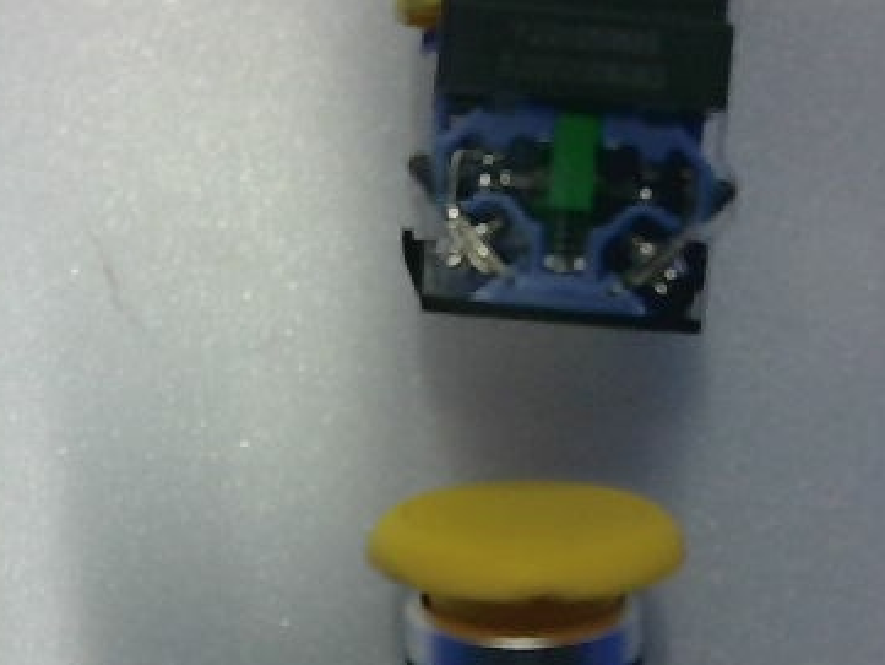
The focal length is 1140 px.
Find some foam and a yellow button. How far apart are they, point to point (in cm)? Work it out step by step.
Foam: pixel (177, 381), depth ≈ 15.7 cm
Yellow button: pixel (493, 541), depth ≈ 13.9 cm
Offset in the image plane ≈ 4.7 cm
Depth offset = 15.7 - 13.9 = 1.8 cm
Straight-line distance = √(offset in the image plane² + depth offset²) = √(4.7² + 1.8²) = 5.0 cm
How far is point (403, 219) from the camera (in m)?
0.156
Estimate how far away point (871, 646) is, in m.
0.162
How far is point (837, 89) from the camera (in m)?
0.155
